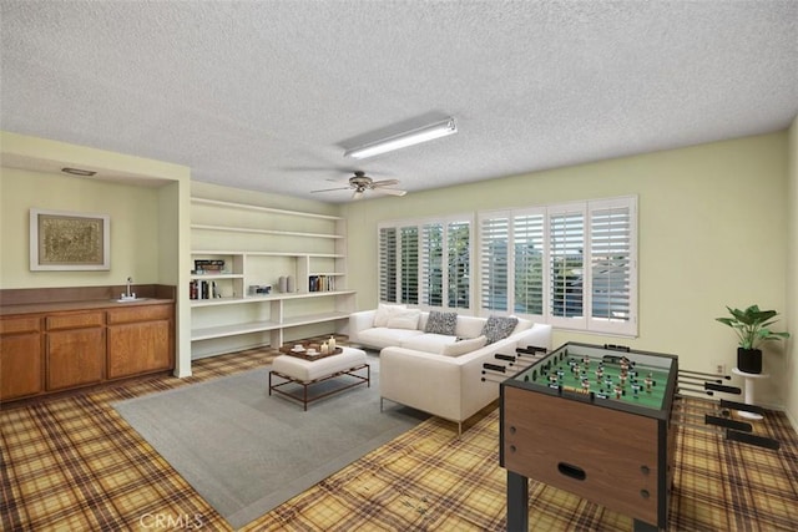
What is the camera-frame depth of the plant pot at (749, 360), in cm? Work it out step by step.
Edges: (749, 348), (749, 373)
True span parallel to the image plane ≈ 23.4 cm
Apparent span = 373 − 348 = 25 px
Focal length ≈ 370 px
Distance = focal length × true span ÷ apparent span = 370 × 23.4 ÷ 25 = 346.3 cm
